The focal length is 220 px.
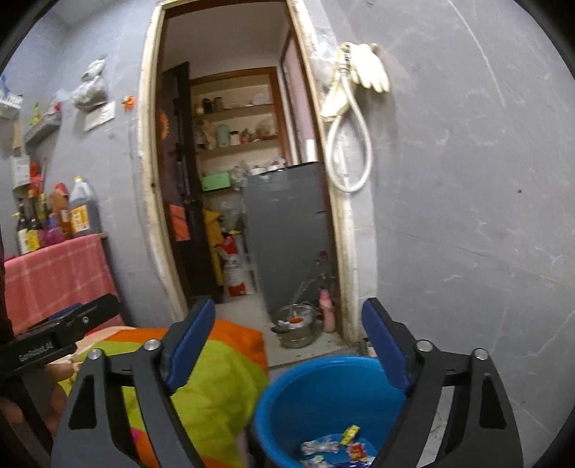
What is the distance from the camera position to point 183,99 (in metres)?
1.354

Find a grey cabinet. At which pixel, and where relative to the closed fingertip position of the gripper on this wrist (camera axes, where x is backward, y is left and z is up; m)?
[288, 230], offset (-1.052, -0.015, 0.085)

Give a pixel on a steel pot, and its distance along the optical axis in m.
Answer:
(297, 324), 1.016 m

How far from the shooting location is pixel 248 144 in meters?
1.934

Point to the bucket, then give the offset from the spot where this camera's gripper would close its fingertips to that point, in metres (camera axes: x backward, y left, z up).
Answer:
[316, 396], offset (-0.248, -0.066, -0.293)

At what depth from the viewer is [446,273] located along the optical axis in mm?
468

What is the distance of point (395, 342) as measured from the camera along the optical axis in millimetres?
74

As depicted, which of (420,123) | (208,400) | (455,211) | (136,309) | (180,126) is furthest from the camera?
(180,126)

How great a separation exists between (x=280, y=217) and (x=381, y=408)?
983 mm

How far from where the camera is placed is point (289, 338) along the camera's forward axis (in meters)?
1.002

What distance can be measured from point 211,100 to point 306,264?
184.2 cm

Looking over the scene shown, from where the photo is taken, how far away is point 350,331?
3.051 feet

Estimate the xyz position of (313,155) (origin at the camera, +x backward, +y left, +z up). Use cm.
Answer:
(-116.8, -16.1, 47.1)

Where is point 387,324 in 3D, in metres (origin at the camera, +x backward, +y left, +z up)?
(-0.085, -0.045, -0.038)

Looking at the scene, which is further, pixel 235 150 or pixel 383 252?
pixel 235 150

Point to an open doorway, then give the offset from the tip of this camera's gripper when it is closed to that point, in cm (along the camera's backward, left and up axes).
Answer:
(230, 180), offset (-170.9, 47.6, 55.3)

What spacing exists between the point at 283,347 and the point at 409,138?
105.8 centimetres

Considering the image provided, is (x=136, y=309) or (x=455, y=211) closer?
(x=455, y=211)

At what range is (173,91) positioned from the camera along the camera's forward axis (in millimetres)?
1322

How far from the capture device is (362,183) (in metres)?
0.713

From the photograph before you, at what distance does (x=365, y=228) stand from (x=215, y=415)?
0.796 meters
